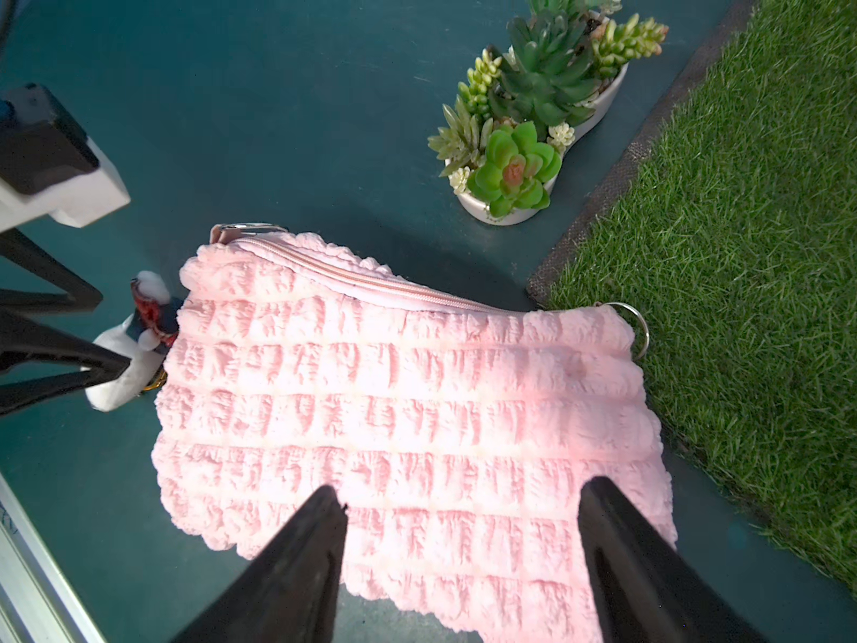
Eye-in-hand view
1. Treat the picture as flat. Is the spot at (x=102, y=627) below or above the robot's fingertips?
below
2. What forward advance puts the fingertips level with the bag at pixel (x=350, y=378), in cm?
10.3 cm
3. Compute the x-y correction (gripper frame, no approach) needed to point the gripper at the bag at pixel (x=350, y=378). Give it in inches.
2.5 in to the left, then 1.4 in down
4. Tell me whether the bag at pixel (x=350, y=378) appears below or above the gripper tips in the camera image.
above
